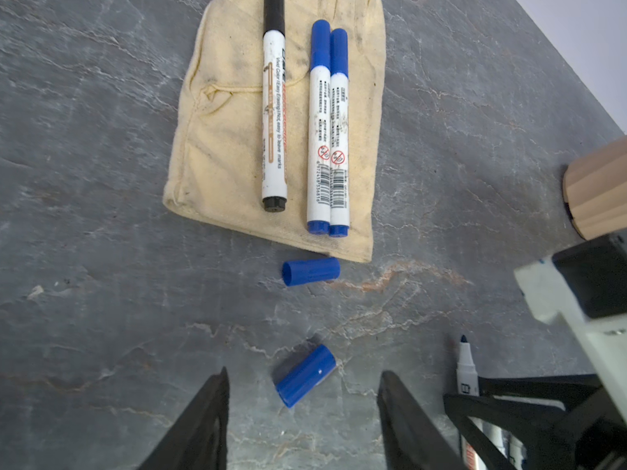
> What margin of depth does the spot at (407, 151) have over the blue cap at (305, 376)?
8.7 cm.
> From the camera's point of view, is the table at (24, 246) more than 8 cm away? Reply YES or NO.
YES.
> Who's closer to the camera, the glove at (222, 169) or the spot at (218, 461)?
The spot at (218, 461).
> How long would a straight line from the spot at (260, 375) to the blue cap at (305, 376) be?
2.4 cm.
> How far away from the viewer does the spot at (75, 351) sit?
11.4 cm.
